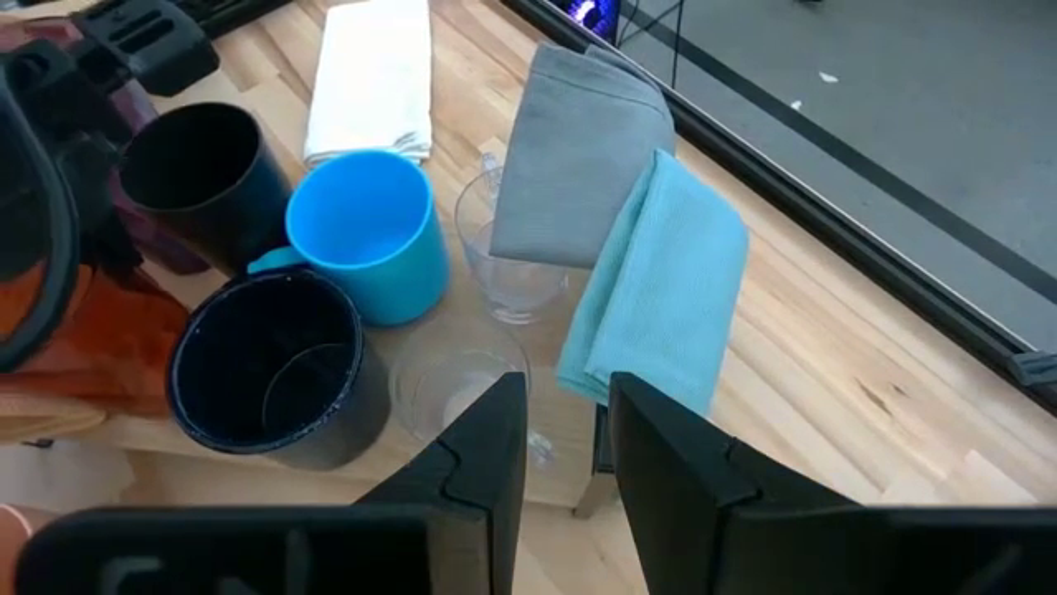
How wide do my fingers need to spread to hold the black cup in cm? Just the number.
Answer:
7.1
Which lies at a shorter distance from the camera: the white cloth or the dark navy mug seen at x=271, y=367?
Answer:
dark navy mug
